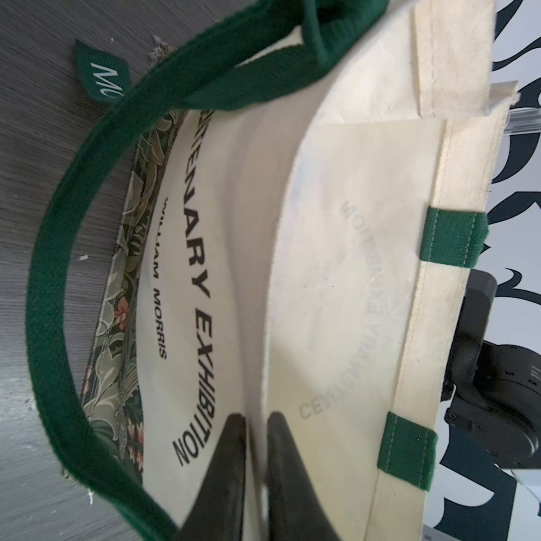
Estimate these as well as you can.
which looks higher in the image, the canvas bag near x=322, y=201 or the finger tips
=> the canvas bag near x=322, y=201
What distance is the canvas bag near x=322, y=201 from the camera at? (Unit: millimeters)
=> 260
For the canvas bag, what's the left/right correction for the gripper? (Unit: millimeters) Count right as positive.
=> 65
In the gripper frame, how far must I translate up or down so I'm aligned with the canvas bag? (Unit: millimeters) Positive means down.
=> -15
